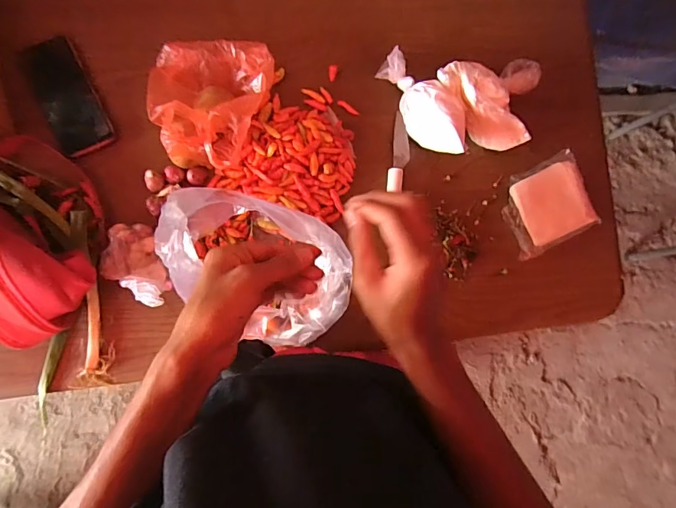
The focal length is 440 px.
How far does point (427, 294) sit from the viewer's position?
1.121 ft

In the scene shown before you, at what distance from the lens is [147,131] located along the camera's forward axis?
0.668 metres

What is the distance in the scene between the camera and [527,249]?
2.290ft

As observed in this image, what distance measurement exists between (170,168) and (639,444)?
68.43 inches

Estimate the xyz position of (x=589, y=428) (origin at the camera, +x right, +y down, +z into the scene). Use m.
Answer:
(0.853, 0.593, 1.465)

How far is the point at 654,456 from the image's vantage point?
1507 mm

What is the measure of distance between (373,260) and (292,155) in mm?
364

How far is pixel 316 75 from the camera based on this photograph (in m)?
0.700

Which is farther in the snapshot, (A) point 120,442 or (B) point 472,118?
(B) point 472,118

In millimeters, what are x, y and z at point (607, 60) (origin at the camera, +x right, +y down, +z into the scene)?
(803, -577, 1312)

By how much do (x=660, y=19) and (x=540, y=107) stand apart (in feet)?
2.483

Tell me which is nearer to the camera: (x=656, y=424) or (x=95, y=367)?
(x=95, y=367)

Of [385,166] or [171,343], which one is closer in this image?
[171,343]

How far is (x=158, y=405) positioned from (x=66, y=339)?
1.364 ft

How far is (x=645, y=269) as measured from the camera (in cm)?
153.1

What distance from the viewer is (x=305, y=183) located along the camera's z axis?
0.659 m

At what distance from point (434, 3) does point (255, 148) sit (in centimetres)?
38.2

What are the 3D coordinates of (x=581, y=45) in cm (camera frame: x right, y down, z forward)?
(40.5, -34.6, 73.5)

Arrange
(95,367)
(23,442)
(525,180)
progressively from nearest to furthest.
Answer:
1. (95,367)
2. (525,180)
3. (23,442)

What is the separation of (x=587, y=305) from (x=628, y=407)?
1.081m

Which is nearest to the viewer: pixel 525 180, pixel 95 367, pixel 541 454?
pixel 95 367

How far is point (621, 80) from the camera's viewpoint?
1374mm

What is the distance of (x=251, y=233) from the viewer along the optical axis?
2.169 feet
